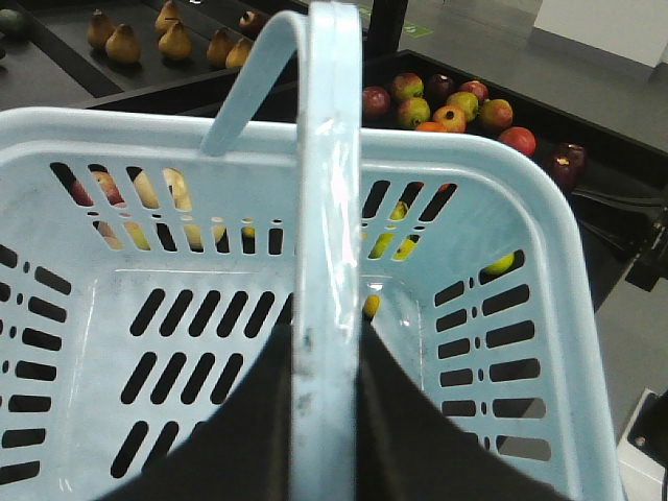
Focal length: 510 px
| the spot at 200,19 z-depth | 143.0 centimeters |
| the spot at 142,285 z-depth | 33.8 centimeters |
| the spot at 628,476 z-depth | 48.3 centimeters |
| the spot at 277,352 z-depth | 10.2 centimeters |
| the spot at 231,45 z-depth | 124.4 centimeters |
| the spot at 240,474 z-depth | 6.3 centimeters |
